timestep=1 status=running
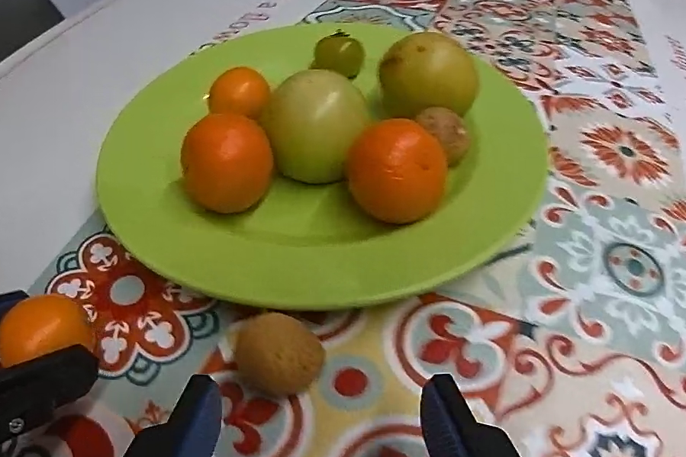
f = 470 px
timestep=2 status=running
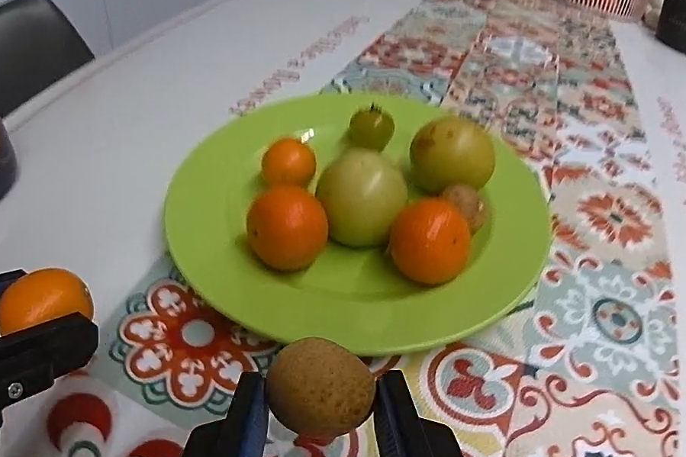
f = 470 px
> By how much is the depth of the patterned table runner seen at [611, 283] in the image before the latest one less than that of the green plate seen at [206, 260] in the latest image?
5.6 centimeters
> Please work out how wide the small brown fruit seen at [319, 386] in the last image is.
around 2.8 centimeters
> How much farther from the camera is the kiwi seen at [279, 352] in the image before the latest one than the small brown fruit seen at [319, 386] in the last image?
2.7 centimeters
